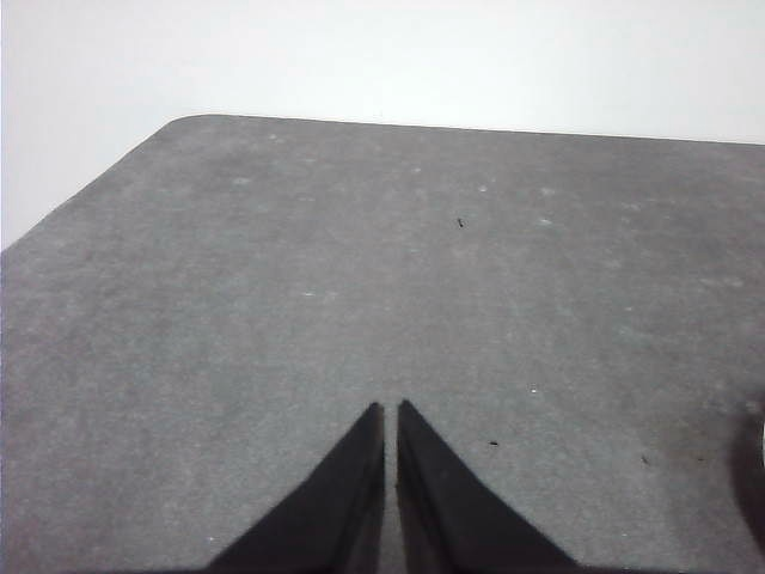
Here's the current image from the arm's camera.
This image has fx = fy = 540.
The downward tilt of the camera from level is 33 degrees.
